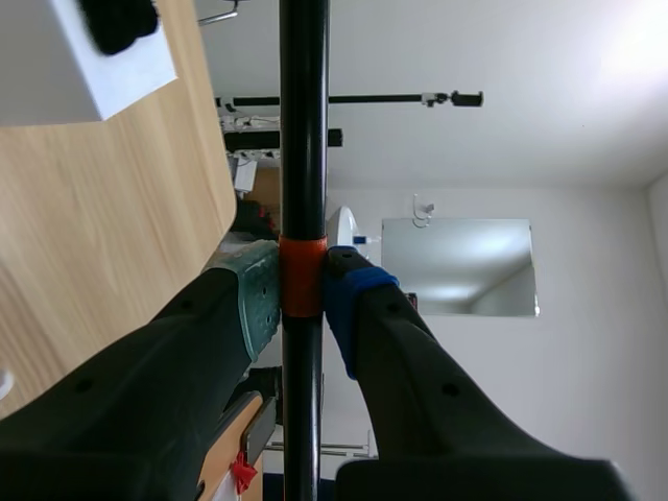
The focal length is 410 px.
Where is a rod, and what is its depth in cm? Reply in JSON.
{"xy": [305, 157], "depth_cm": 10.3}
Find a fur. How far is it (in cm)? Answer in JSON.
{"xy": [121, 20], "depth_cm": 25.6}
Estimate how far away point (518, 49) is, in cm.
152.8
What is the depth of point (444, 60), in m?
1.608
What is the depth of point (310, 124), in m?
0.101
